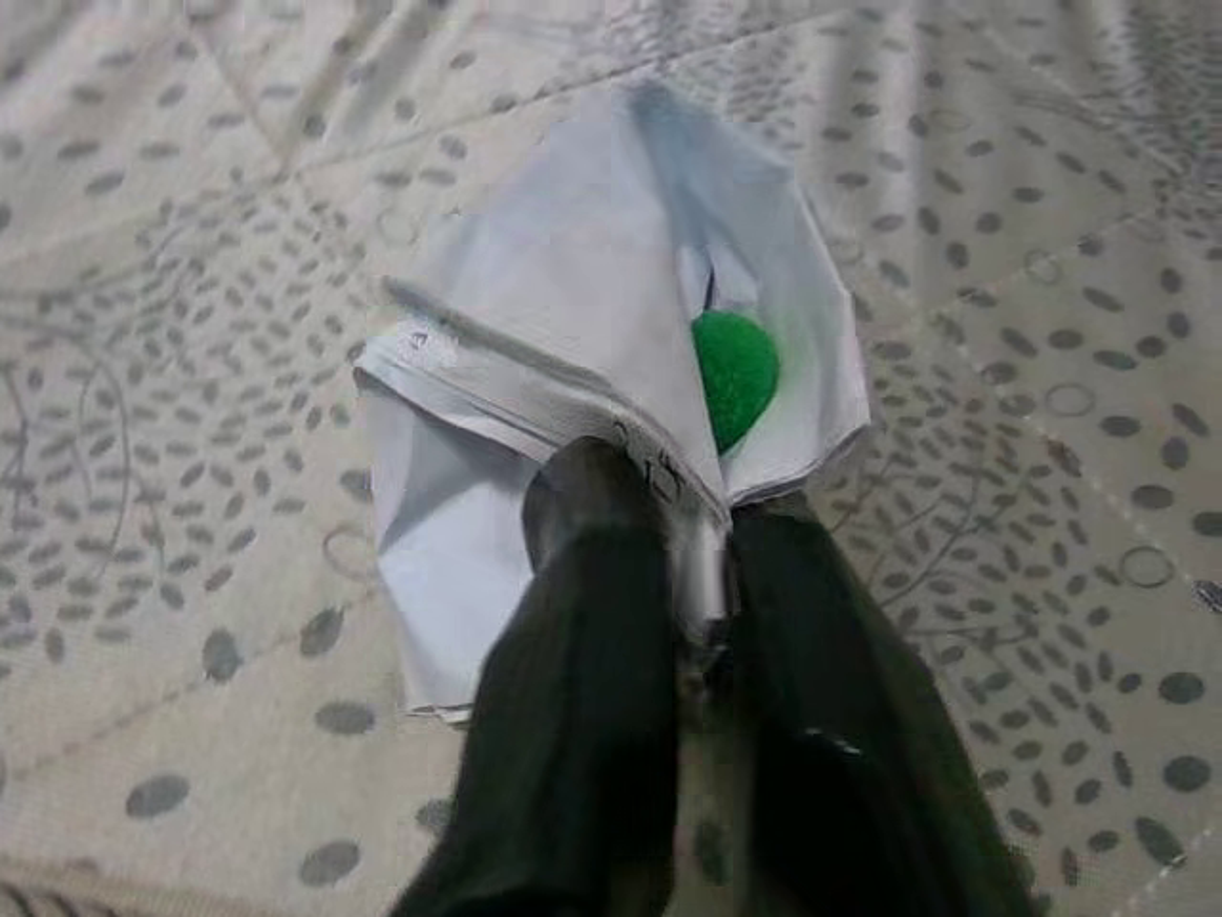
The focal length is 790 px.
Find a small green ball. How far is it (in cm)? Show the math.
Location: (736, 352)
Edge pixels: (728, 313), (751, 425)
Span in the image = sqrt((751 - 728)**2 + (425 - 313)**2) = 114 px
Real span ~ 1.5 cm
Distance from the camera = focal length * real span / span in the image = 790 * 1.5 / 114 = 10.4 cm
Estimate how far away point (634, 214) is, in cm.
10.2
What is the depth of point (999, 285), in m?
0.178
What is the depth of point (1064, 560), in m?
0.146
